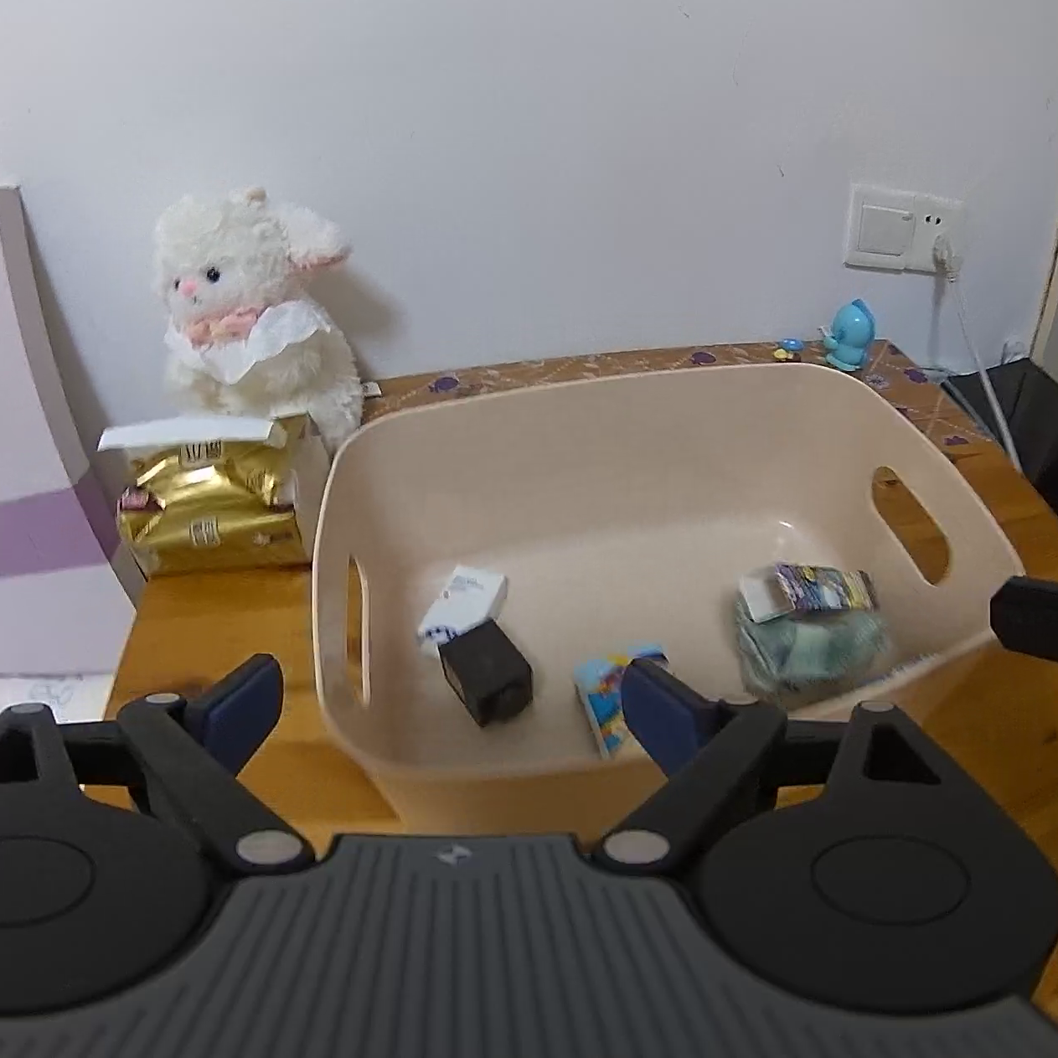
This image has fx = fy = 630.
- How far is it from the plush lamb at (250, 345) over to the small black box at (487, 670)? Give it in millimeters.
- Roughly 284 mm in a straight line.
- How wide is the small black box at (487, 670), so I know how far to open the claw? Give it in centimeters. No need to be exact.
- I'd estimate 4 cm.
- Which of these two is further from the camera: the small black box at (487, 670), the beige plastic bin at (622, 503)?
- The beige plastic bin lies farther out.
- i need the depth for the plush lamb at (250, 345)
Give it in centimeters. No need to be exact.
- About 42 cm from the camera.
